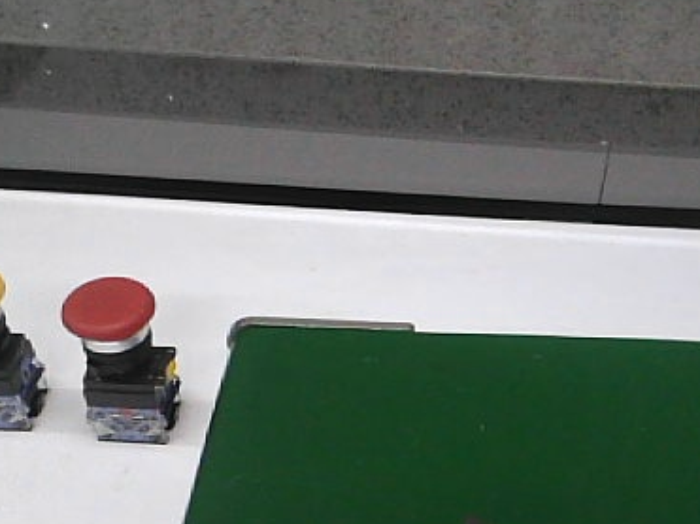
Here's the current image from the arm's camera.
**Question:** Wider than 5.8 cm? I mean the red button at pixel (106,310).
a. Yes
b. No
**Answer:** b.

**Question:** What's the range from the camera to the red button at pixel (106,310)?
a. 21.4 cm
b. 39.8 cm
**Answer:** b.

